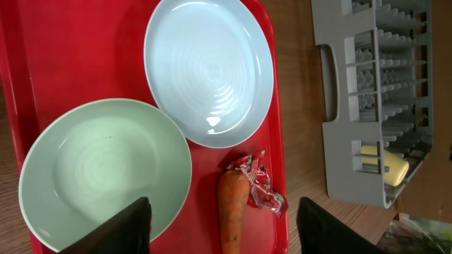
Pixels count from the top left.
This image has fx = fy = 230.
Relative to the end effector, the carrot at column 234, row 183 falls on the right.
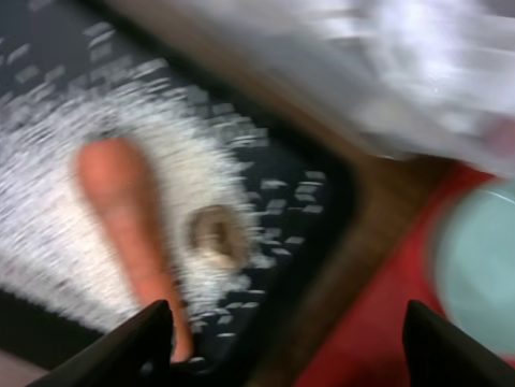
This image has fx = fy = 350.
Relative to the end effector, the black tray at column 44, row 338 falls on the left.
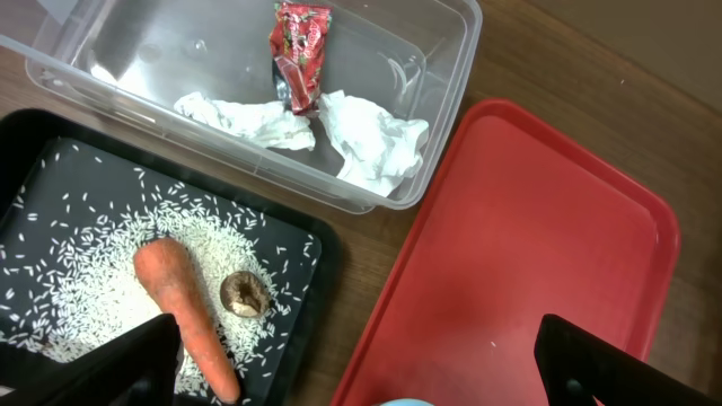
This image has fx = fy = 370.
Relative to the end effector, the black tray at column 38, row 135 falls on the left.
